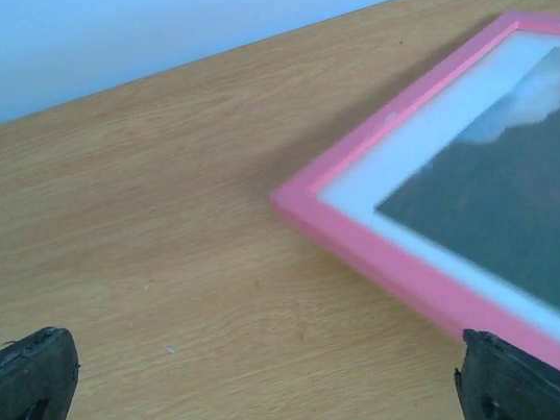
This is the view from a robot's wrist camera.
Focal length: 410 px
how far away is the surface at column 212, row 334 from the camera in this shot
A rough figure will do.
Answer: 34 centimetres
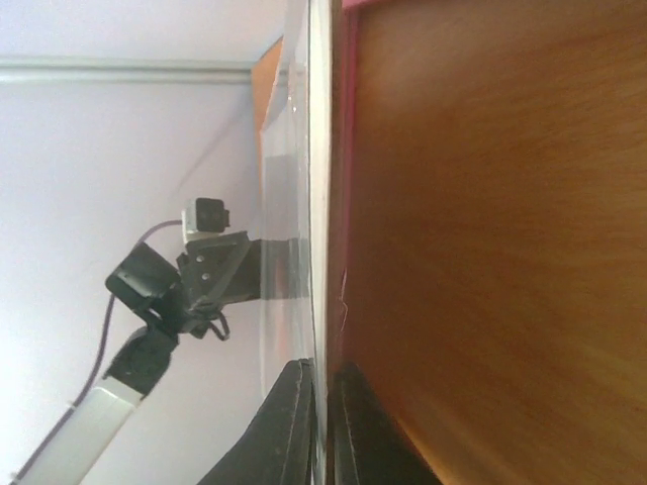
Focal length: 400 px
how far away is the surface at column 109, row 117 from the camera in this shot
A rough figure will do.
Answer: 63 centimetres
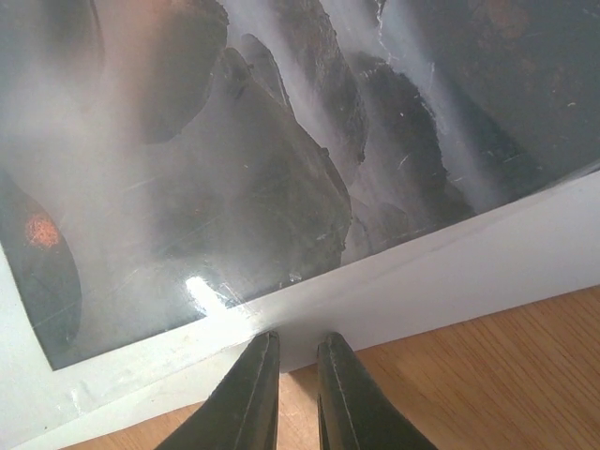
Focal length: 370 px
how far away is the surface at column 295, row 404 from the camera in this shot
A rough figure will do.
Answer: 10 centimetres
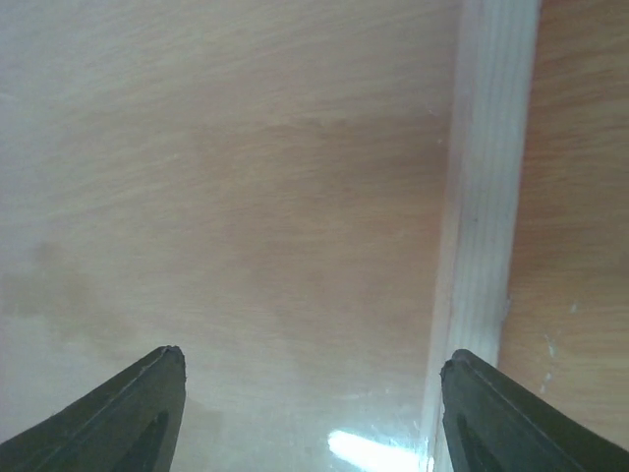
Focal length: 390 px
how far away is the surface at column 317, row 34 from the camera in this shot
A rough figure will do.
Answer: 14 centimetres
